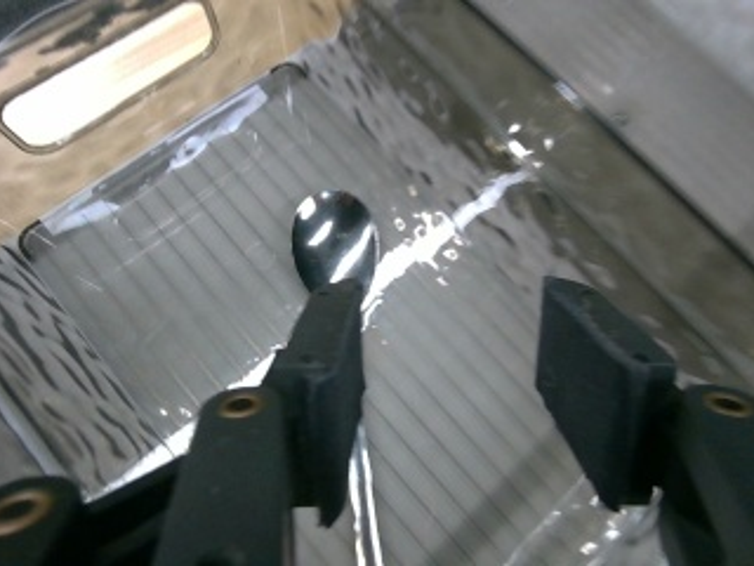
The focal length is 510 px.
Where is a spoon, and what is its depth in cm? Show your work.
Pixel: (335, 239)
Edges: (293, 240), (373, 240)
Span in the image = 373 - 293 = 80 px
Real span ≈ 3.3 cm
Distance = focal length · real span / span in the image = 510 · 3.3 / 80 = 21.0 cm
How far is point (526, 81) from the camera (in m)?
0.26
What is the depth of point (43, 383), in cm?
19.4
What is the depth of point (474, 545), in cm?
19.6
